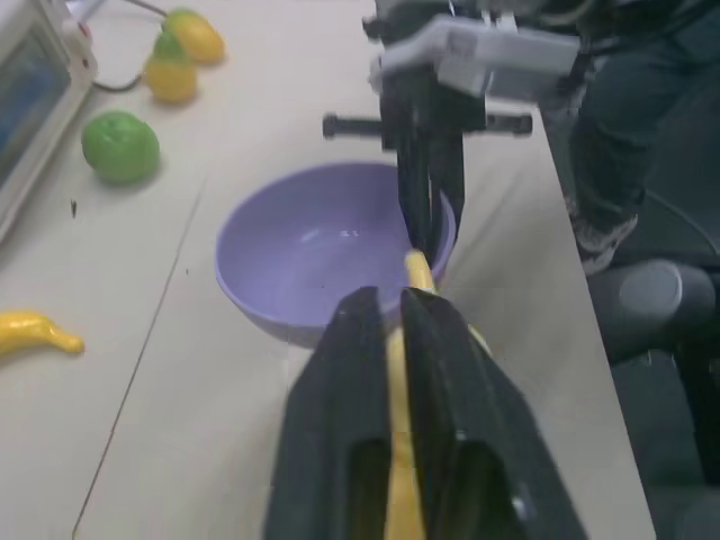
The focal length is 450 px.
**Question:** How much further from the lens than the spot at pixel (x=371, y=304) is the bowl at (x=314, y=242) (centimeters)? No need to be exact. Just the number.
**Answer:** 17

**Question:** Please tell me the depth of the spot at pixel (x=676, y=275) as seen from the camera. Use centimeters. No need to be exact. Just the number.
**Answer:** 46

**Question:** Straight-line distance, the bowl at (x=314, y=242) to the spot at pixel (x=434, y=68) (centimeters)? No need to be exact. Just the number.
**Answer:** 11

